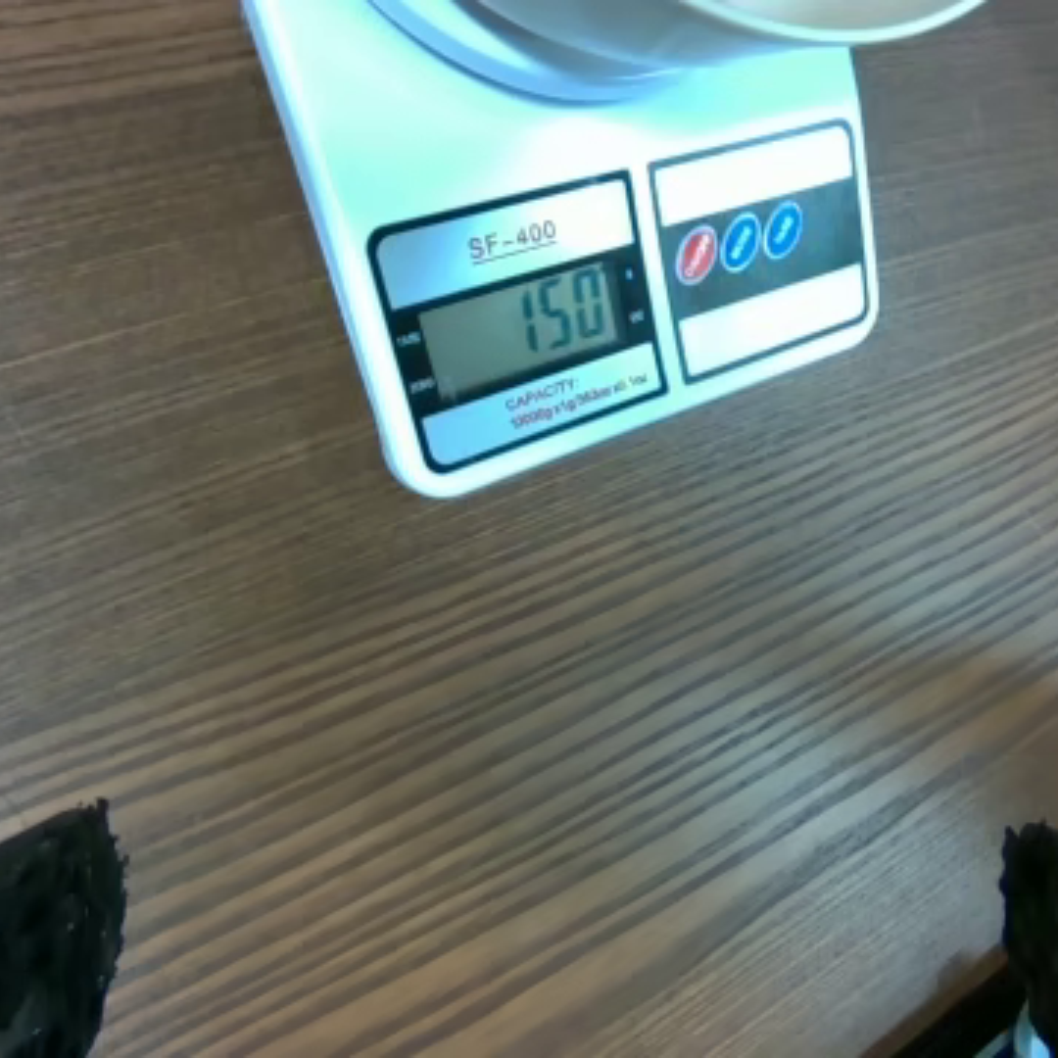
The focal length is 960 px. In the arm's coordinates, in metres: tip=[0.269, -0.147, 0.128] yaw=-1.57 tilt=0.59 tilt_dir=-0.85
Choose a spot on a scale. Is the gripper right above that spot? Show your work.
Scale: at (601, 260)
Spot straight below the gripper: (311, 629)
Gap right in the image ≈ 0.064 m
Gap up in the image ≈ 0.087 m
Image right, in the arm's axes = (cos(yaw), sin(yaw)) = (cos(-1.57), sin(-1.57)) = (0.001, -1.000)
Image up, in the arm's axes = (-sin(yaw), cos(yaw)) = (1.000, 0.001)
Move = gap right * image right + gap up * image up = 0.064 * (0.001, -1.000) + 0.087 * (1.000, 0.001) = (0.087, -0.064) m
Target = tip + move = (0.269, -0.147) + (0.087, -0.064) = (0.356, -0.211) m
Distance to move = sqrt(0.087^2 + (-0.064)^2) = 0.108 m
Lined up (within 0.02 m)? 0.108 >= 0.02, so no
